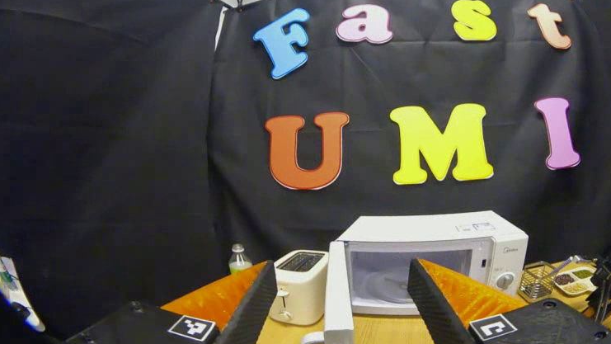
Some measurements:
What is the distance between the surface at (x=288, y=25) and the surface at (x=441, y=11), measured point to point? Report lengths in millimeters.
Approximately 655 millimeters.
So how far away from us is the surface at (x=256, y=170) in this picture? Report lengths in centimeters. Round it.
About 94 centimeters from the camera.
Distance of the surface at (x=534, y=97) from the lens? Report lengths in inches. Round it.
Looks like 25 inches.
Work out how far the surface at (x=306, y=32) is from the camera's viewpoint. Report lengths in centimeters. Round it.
Close to 94 centimeters.
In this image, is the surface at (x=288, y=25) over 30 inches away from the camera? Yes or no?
yes
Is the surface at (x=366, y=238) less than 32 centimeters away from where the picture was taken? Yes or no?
no
